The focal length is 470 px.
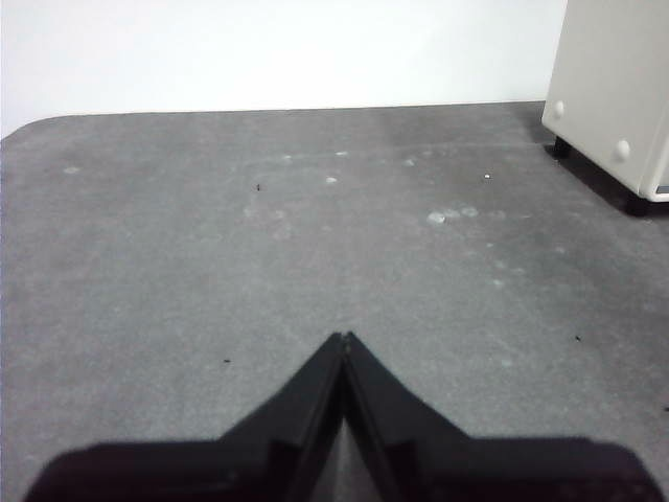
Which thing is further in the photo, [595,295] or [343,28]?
[343,28]

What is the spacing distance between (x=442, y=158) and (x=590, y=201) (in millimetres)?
163

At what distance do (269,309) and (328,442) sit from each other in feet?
0.76

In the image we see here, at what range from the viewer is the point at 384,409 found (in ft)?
0.29

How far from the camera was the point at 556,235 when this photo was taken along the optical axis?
1.325 ft

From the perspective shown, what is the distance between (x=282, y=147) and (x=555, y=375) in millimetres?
413

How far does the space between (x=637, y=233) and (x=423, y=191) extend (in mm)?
188

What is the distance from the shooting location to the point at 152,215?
1.427 ft

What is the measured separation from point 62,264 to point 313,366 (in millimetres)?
338

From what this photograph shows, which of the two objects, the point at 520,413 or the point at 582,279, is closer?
the point at 520,413

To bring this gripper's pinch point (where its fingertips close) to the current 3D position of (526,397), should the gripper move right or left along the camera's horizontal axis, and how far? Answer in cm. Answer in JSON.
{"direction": "right", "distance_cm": 9.9}

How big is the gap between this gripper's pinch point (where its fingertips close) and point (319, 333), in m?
0.18

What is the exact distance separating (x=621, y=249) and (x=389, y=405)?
36.8 cm

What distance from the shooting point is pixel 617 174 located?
434 mm

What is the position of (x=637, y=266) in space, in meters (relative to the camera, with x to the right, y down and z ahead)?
(0.225, 0.011, 0.365)

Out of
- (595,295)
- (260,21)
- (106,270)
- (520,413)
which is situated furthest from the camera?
(260,21)

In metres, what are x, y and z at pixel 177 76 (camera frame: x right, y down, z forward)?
(-0.231, -0.245, 0.666)

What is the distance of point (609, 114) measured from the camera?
0.44 meters

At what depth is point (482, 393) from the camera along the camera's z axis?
0.861ft

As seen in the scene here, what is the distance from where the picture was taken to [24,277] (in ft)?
1.17

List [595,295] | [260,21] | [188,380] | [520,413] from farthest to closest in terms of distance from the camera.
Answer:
[260,21]
[595,295]
[188,380]
[520,413]

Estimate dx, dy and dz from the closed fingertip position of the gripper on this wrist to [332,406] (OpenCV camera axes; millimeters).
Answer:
(-3, 4, -21)

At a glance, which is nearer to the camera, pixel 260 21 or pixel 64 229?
pixel 64 229

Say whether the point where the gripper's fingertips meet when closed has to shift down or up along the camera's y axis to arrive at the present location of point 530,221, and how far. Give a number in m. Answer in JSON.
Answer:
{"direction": "up", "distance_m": 0.057}

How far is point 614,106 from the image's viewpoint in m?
0.43

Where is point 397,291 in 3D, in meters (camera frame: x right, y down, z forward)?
(0.040, 0.028, 0.340)

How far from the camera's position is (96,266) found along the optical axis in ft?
1.21
